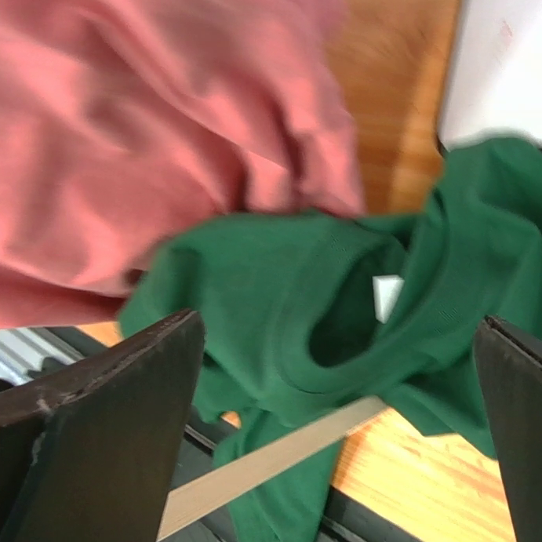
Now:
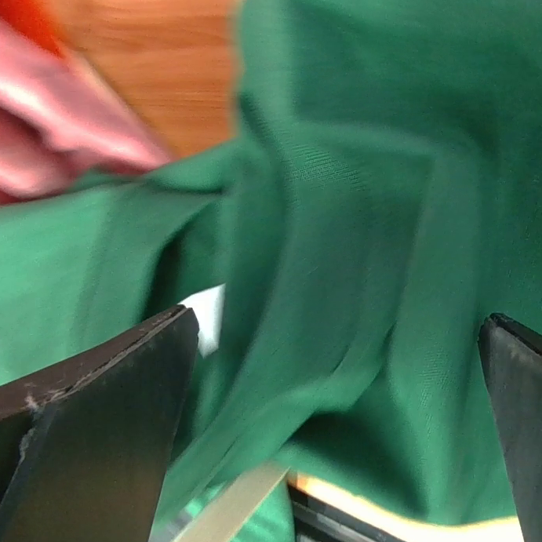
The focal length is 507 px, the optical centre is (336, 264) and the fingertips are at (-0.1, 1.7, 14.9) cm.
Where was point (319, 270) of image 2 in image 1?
[455, 277]
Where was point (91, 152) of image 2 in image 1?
[323, 197]
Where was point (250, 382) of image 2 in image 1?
[404, 337]
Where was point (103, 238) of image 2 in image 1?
[322, 244]
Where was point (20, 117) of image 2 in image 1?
[300, 169]
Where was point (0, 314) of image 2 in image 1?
[216, 274]
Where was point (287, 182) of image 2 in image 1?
[450, 234]
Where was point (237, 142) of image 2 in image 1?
[424, 211]
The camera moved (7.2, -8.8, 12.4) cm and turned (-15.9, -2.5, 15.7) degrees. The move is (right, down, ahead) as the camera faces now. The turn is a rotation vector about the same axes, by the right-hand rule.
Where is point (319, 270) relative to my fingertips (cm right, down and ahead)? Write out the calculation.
Same point in image 1: (455, 277)
Lens distortion: small
Without the rotation = (455, 277) rotated by (15.9, 2.5, -15.7) degrees = (463, 96)
Disparity in y = 96 - 270 = -174 px
Pixels from centre = 96 - 264 = -168 px
Depth = (focal length · move down - pixels from centre · move ahead) / disparity = (507 · (-8.8) - (-168) · 12.4) / (-174) = (-4461.6 - (-2083.2)) / (-174) = -2378.4 / (-174) = 13.7 cm
Right of the camera = (x - centre x) · depth / focal length = (319 - 336) · 13.7 / 507 = -0.5 cm
Down from the camera = (y - centre y) · depth / focal length = (270 - 264) · 13.7 / 507 = 0.2 cm
From the fingertips = (right, down, depth) - fingertips = (-0.5, 0.2, 13.7) - (-0.1, 1.7, 14.9) = (-0.4, -1.5, -1.2) cm
Would closing now pinch that exact spot? no
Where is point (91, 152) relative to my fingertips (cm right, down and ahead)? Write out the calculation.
Same point in image 1: (323, 197)
Lens distortion: small
Without the rotation = (323, 197) rotated by (15.9, 2.5, -15.7) degrees = (306, 50)
Disparity in x = 306 - 91 = 215 px
Pixels from centre = 306 - 336 = -30 px
Depth = (focal length · move right - pixels from centre · move ahead) / disparity = (507 · 7.2 - (-30) · 12.4) / 215 = (3650.4 - (-372)) / 215 = 4022.4 / 215 = 18.7 cm
Right of the camera = (x - centre x) · depth / focal length = (91 - 336) · 18.7 / 507 = -9.0 cm
Down from the camera = (y - centre y) · depth / focal length = (152 - 264) · 18.7 / 507 = -4.1 cm
From the fingertips = (right, down, depth) - fingertips = (-9.0, -4.1, 18.7) - (-0.1, 1.7, 14.9) = (-8.9, -5.8, 3.8) cm
Would closing now pinch that exact spot? no
